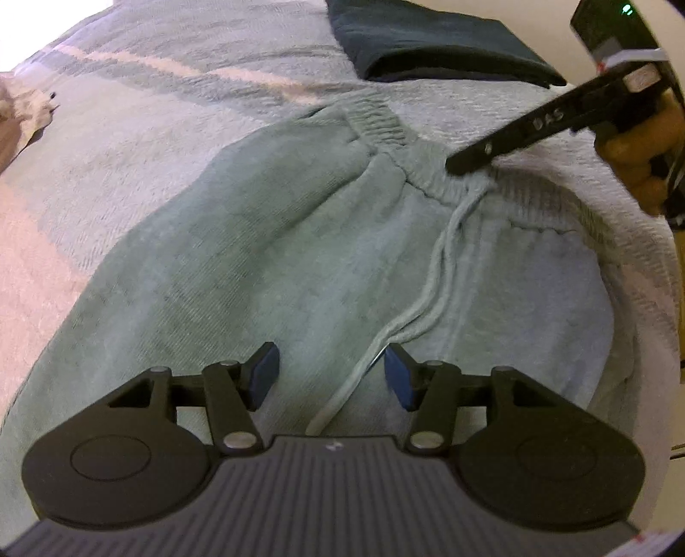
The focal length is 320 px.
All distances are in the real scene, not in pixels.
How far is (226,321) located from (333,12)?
45.9cm

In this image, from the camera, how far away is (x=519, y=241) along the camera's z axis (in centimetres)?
19.2

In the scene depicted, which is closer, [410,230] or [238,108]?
[410,230]

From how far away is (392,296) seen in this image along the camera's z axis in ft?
0.529

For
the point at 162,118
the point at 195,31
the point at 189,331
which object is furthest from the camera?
the point at 195,31

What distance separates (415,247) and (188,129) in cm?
22.4

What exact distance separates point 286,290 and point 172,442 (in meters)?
0.102

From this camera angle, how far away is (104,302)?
133mm

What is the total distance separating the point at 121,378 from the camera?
0.376 ft

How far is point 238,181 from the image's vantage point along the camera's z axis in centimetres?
16.5

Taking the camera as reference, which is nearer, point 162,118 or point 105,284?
point 105,284

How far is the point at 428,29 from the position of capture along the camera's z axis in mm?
312

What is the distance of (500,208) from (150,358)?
9.02 inches

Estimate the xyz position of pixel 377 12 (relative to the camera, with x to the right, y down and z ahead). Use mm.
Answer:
(51, -381, 328)

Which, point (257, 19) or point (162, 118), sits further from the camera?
point (257, 19)

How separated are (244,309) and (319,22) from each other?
0.444 metres

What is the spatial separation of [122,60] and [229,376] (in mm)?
502

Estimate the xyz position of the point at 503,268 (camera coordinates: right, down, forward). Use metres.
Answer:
(0.101, -0.008, 0.180)

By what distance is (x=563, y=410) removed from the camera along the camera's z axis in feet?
0.205

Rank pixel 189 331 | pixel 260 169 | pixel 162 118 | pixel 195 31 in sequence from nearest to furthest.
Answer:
pixel 189 331, pixel 260 169, pixel 162 118, pixel 195 31

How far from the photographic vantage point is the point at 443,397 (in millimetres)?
80

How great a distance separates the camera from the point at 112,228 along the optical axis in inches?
7.55

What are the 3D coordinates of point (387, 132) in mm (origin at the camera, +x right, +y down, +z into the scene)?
(34, -109, 213)
